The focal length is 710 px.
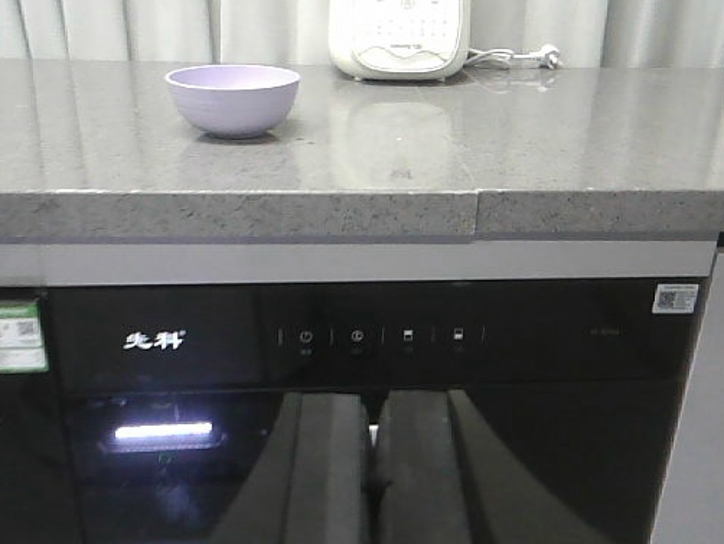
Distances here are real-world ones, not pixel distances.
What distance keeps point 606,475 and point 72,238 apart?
569mm

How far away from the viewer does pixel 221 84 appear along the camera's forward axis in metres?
0.786

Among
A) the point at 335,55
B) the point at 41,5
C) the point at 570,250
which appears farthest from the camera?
the point at 41,5

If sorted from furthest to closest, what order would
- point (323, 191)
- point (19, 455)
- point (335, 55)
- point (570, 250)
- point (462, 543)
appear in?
point (335, 55) > point (19, 455) > point (570, 250) > point (323, 191) > point (462, 543)

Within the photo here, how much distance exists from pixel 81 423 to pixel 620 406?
0.521m

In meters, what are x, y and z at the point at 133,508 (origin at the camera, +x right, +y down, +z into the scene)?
(-0.228, 0.236, 0.728)

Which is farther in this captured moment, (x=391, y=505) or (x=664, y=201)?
(x=664, y=201)

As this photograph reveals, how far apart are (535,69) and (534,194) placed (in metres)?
0.627

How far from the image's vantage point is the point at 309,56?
3.845 ft

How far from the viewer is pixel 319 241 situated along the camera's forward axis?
61.9 centimetres

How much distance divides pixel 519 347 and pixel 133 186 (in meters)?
0.378

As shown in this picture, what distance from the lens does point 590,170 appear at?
0.652 m

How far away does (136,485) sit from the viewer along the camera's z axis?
717mm

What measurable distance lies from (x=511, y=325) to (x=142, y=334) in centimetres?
33.9

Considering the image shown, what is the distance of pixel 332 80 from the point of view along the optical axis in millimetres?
1041

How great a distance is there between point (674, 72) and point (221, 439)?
92.2 cm

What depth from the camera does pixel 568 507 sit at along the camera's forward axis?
2.504ft

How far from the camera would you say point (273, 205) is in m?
0.594

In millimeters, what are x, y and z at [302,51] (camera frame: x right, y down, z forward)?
(-98, -363, 1170)

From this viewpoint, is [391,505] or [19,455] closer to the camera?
[391,505]

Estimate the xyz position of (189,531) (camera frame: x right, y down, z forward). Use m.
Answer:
(-0.176, 0.266, 0.745)

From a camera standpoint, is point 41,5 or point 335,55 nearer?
point 335,55

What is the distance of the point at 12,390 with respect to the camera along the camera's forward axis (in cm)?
65.8
